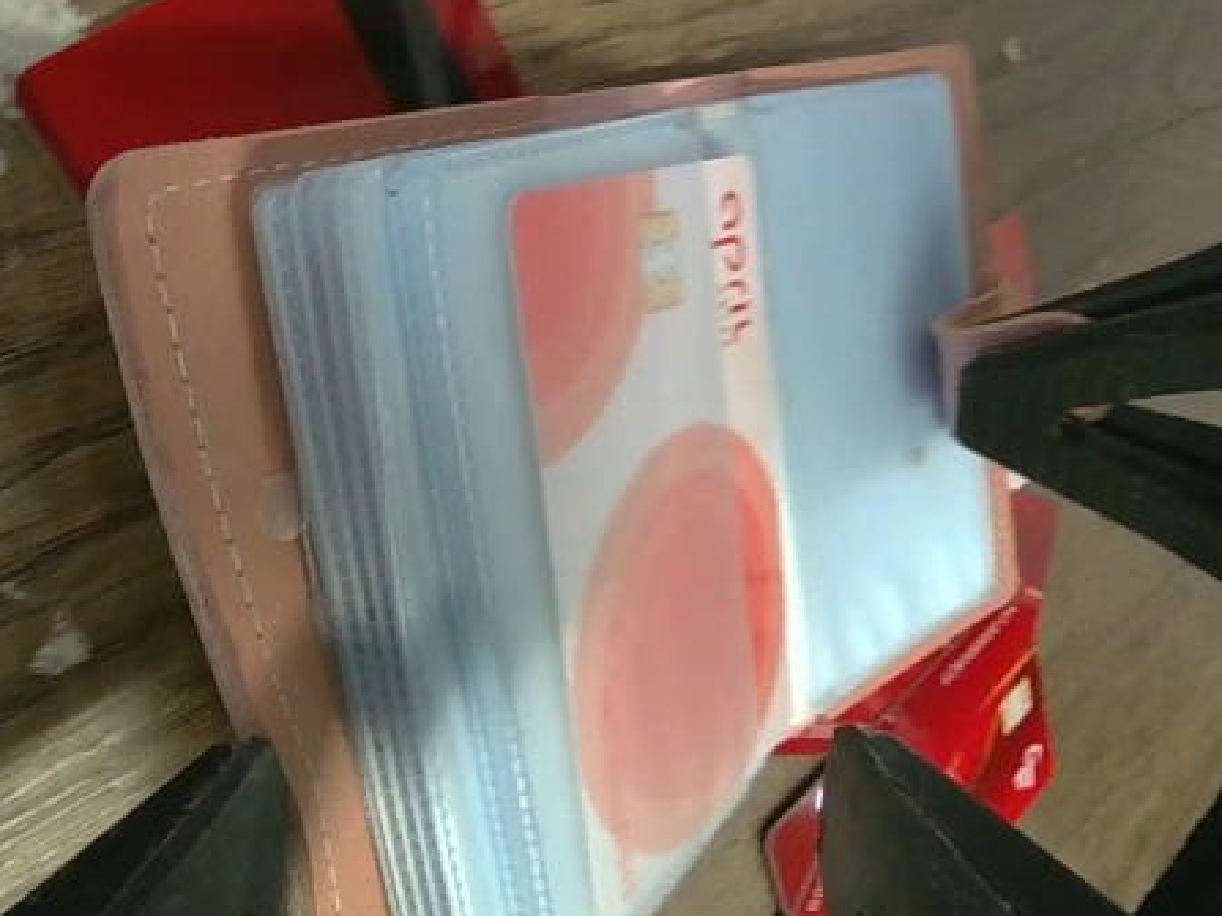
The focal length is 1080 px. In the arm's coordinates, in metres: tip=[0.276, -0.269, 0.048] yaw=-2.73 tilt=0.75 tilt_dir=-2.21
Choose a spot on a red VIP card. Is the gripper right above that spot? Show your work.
Red VIP card: at (354, 17)
Where the gripper would land: (470, 754)
Gap right in the image ≈ 0.002 m
Gap up in the image ≈ 0.075 m
Image right, in the arm's axes = (cos(yaw), sin(yaw)) = (cos(-2.73), sin(-2.73)) = (-0.916, -0.400)
Image up, in the arm's axes = (-sin(yaw), cos(yaw)) = (0.400, -0.916)
Move = gap right × image right + gap up × image up = 0.002 × (-0.916, -0.400) + 0.075 × (0.400, -0.916) = (0.028, -0.069) m
New position = tip + move = (0.276, -0.269) + (0.028, -0.069) = (0.304, -0.338) m
Distance to move = √(0.028² + (-0.069)²) = 0.074 m
Lined up (within 0.02 m)? 0.074 ≥ 0.02, so no
